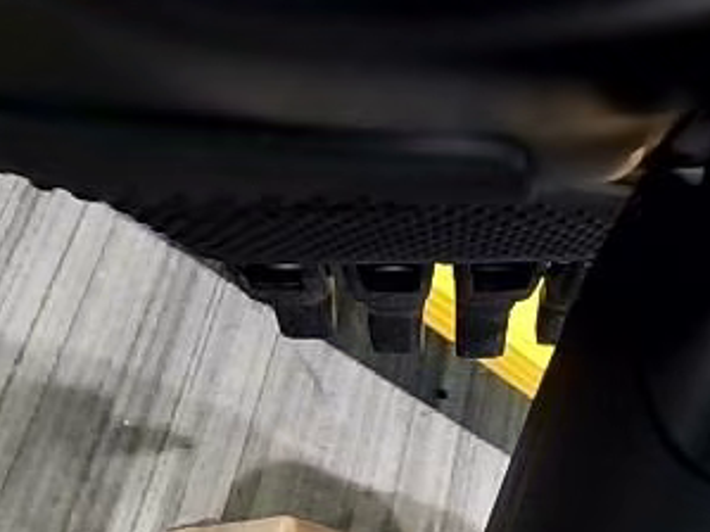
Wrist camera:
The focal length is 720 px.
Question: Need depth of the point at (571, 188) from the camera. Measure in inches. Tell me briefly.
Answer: 2.6 inches from the camera.

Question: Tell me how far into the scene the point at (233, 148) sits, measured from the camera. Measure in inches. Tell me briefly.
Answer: Close to 2.5 inches.

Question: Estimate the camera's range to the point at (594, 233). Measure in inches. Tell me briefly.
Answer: It's 3.2 inches away.

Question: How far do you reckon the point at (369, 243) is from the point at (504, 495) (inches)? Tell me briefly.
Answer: My estimate is 1.4 inches.

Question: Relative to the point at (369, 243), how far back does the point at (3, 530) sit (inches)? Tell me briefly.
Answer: It's 15.9 inches deeper.

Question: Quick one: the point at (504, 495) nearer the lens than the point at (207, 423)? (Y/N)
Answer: Y

